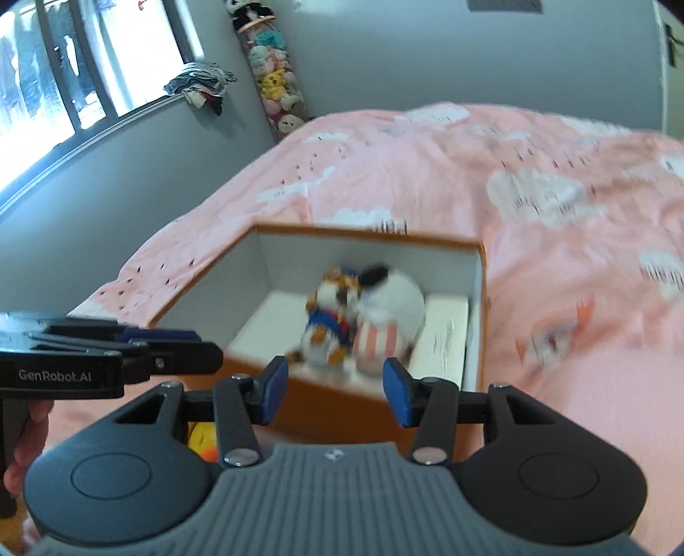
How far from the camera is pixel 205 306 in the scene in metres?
0.354

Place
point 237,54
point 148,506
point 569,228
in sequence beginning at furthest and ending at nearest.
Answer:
point 237,54
point 569,228
point 148,506

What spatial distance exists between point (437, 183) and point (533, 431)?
470mm

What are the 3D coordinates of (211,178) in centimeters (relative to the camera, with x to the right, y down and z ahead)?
(-72.8, -64.2, 167.8)

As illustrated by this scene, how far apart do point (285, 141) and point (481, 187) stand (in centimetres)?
77.6

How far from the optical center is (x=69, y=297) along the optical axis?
1047 millimetres

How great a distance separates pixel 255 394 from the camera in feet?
0.319

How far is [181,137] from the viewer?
4.730 ft

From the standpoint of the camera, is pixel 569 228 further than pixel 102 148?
No

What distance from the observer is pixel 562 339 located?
0.249 meters

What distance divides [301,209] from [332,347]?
33.1 centimetres

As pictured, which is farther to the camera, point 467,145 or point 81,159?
point 81,159

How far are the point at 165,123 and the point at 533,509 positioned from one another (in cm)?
183.2

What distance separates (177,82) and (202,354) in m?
1.820

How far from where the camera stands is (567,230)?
1.270 feet

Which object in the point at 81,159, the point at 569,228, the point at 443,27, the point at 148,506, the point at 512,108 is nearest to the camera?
the point at 148,506

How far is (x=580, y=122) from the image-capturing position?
0.655 meters

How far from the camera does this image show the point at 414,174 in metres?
0.493

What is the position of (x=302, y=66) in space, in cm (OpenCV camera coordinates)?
(-22.6, -145.9, 172.8)

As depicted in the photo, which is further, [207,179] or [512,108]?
[207,179]

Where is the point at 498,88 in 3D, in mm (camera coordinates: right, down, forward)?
(883, -1102, 1342)

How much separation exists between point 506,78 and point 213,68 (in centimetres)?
161.5

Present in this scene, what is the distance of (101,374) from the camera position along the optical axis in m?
0.109
